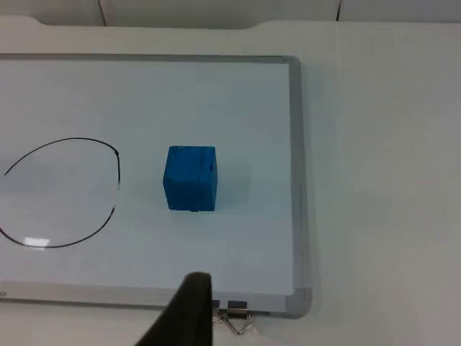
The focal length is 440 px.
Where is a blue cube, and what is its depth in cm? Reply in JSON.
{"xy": [191, 171], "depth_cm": 43.7}
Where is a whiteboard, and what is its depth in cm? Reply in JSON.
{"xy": [90, 126], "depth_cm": 56.4}
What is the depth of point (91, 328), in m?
0.398
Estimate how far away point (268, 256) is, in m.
0.431
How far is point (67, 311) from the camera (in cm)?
41.0
